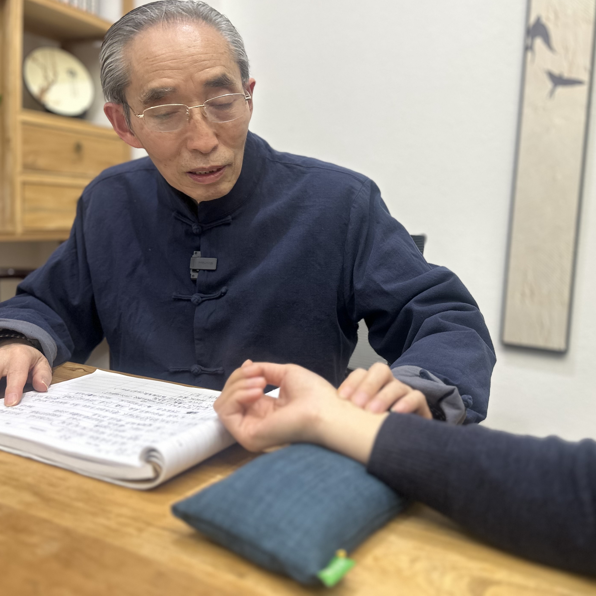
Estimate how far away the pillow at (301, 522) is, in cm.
48.2
